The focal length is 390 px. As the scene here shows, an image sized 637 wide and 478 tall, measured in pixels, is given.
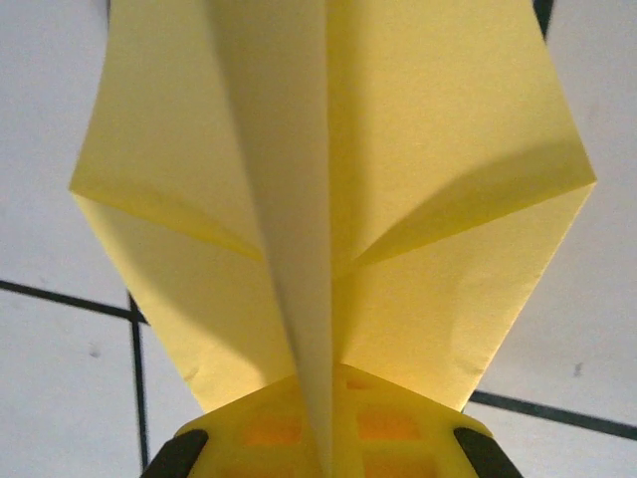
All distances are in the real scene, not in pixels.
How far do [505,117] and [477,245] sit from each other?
26mm

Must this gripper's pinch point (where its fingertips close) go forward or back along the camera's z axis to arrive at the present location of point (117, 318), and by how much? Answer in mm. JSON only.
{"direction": "forward", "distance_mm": 35}

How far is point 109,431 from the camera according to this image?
144mm

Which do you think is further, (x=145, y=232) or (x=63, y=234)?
(x=63, y=234)

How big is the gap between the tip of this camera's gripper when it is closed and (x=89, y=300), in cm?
8.7

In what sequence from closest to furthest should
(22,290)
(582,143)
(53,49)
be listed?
(582,143) → (53,49) → (22,290)

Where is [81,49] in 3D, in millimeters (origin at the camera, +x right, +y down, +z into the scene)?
(-64, -52, 105)

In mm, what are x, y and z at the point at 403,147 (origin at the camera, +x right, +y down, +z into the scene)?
(17, -19, 79)

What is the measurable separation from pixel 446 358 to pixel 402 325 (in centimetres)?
1.5

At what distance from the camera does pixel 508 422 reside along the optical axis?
0.10m

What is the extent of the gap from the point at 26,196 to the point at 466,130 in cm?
13.2

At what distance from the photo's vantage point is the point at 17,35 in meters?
0.11

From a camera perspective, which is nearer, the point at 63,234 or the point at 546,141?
the point at 546,141

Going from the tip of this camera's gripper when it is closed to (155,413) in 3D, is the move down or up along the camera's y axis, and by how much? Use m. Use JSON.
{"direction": "down", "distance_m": 0.024}

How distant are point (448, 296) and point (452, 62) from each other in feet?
0.15

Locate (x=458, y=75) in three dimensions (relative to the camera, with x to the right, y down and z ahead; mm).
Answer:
(27, -32, 75)

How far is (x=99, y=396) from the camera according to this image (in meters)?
0.14

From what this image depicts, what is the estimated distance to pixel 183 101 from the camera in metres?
0.08

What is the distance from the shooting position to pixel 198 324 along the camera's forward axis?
0.09 m

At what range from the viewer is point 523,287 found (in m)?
0.09

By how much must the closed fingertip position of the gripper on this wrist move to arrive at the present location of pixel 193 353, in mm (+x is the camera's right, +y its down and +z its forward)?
(-32, -8, 1)

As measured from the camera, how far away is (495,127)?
78 mm

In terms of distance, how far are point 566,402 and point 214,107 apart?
0.348 feet

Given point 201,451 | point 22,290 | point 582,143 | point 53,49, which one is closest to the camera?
point 201,451

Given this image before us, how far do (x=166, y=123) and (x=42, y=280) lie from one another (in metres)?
0.09

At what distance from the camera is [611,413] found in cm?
9.2
